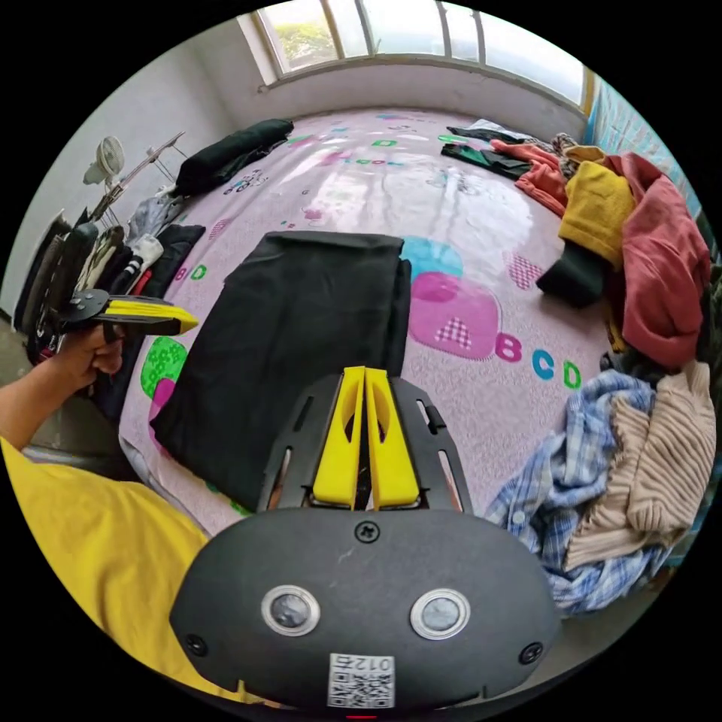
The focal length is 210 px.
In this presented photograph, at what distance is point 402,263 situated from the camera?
247 mm

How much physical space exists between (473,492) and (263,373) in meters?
0.256

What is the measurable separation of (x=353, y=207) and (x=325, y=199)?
75 millimetres

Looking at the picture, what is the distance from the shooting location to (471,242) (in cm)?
26.7

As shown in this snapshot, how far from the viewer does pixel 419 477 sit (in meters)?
0.062

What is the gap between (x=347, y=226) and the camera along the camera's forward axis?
0.301 m

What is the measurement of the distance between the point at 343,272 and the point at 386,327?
0.093m

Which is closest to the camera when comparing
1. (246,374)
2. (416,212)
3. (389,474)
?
(389,474)

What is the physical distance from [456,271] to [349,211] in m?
0.218

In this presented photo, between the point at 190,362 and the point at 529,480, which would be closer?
the point at 529,480

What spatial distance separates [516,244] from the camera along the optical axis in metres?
0.261

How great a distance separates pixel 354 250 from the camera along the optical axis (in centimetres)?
24.9

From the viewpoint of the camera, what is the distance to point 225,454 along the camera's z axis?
7.58 inches

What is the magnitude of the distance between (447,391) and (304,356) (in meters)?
0.156

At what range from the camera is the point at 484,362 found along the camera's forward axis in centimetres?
21.5

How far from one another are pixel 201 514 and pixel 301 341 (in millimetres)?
269

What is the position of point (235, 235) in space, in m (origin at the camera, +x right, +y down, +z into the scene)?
(-0.262, -0.270, 0.336)

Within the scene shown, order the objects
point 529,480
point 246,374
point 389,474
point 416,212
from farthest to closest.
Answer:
1. point 416,212
2. point 246,374
3. point 529,480
4. point 389,474

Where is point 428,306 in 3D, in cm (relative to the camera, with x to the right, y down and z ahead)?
(8.0, -7.3, 24.2)

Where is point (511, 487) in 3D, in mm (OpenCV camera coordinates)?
(153, 124, 163)

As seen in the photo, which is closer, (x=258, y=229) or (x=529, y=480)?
(x=529, y=480)

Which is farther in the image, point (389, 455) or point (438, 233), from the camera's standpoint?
point (438, 233)

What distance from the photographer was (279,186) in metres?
0.385
